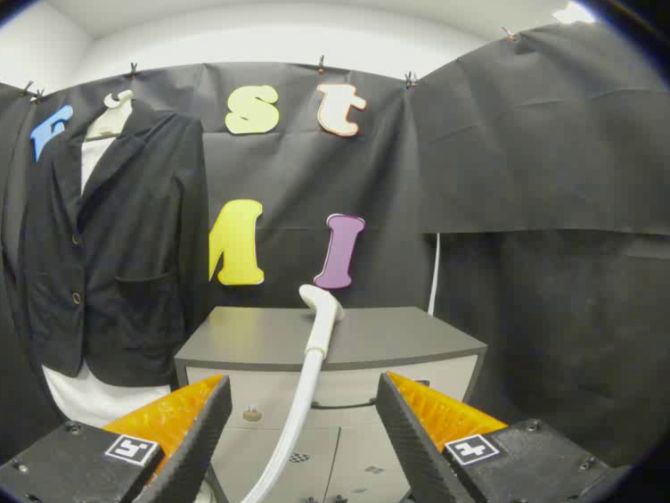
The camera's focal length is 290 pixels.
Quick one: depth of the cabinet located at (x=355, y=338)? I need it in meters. 0.501 meters.
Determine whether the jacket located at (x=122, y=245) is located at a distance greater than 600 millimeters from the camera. No
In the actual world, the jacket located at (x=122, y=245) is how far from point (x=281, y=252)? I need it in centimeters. I'd say 57.8 centimeters.
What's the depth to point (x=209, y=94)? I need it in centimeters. Somewhere near 84.9 centimeters.
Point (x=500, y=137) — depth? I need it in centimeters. 62.7 centimeters.
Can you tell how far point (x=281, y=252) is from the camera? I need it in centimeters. Somewhere near 95.1 centimeters.
